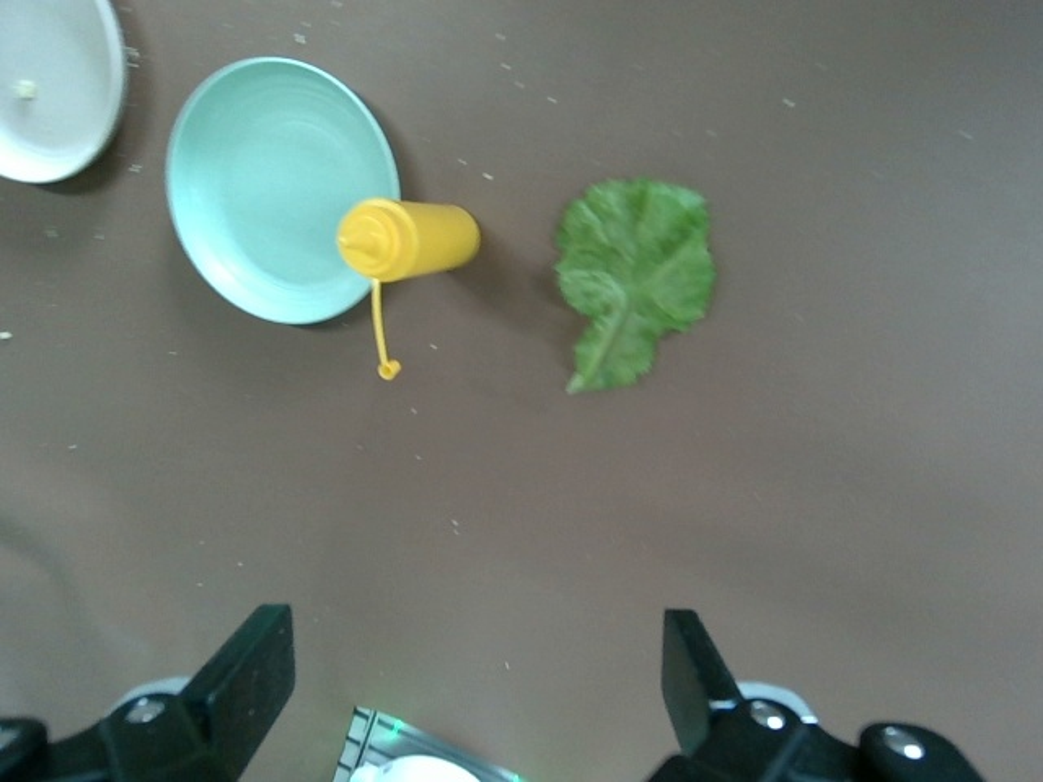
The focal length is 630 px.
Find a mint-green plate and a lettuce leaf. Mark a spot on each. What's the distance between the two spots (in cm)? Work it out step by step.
Mint-green plate: pixel (277, 150), depth ~ 50.0 cm
Lettuce leaf: pixel (636, 269), depth ~ 46.4 cm
Difference in the image plane ~ 29.7 cm
Depth difference = 50.0 - 46.4 = 3.6 cm
Distance = sqrt(difference in the image plane**2 + depth difference**2) = sqrt(29.7**2 + 3.6**2) = 29.9 cm
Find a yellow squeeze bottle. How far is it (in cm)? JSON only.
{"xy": [388, 240], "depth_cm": 34.9}
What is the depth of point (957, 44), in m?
0.394
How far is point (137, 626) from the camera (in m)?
0.683
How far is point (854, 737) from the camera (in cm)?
53.6
